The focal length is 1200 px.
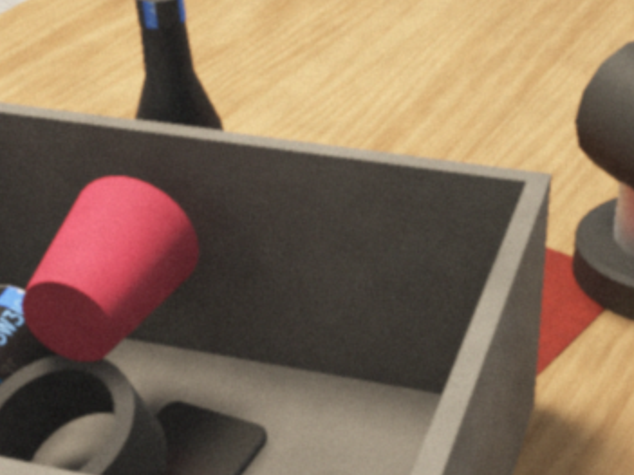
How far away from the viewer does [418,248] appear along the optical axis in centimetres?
71.8

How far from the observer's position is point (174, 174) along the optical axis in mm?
749

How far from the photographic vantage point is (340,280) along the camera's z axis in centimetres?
75.1

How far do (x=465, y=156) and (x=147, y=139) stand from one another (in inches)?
14.84

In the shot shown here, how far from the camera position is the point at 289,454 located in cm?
73.4

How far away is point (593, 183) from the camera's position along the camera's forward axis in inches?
39.06

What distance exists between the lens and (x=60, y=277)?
25.80 inches

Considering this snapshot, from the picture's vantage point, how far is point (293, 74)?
1189 millimetres

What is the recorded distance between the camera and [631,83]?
79.4 cm

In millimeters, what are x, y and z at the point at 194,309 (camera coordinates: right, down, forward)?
(-81, 48, 805)

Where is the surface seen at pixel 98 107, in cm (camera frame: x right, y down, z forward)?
(-20.3, -12.0, 114.9)

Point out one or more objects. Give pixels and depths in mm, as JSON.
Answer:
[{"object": "cup", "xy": [109, 268], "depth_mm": 666}]
